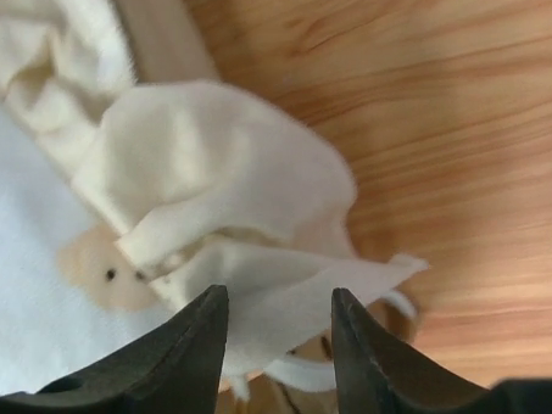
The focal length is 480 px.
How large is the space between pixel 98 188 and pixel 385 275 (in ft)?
0.34

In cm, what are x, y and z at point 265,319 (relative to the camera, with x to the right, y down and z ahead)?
(-0.3, 3.6, 15.0)

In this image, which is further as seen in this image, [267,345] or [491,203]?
[491,203]

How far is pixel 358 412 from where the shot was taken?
0.271 ft

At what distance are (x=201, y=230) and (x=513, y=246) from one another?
16.7cm

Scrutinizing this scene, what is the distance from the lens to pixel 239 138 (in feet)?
0.53

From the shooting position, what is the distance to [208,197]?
0.15 meters

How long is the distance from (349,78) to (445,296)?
5.03 inches

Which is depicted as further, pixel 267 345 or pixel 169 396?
pixel 267 345

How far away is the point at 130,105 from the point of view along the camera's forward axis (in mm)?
151

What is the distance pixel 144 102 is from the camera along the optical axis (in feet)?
0.50

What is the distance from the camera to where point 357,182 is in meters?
0.26

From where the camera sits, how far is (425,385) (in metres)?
0.07

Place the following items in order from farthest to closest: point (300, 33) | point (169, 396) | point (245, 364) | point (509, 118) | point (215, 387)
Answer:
point (300, 33)
point (509, 118)
point (245, 364)
point (215, 387)
point (169, 396)

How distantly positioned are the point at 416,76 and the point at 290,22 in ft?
0.24

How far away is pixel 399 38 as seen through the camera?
24.1 centimetres

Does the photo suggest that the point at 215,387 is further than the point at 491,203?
No

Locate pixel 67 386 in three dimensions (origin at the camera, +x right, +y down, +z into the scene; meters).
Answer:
(-0.032, 0.028, 0.073)

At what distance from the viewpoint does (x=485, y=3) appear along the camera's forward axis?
22.4cm

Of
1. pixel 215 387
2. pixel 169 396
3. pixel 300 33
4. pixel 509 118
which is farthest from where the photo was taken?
pixel 300 33

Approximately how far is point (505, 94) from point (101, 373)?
21.8cm

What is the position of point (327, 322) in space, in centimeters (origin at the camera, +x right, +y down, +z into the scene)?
(1.7, 3.8, 15.2)
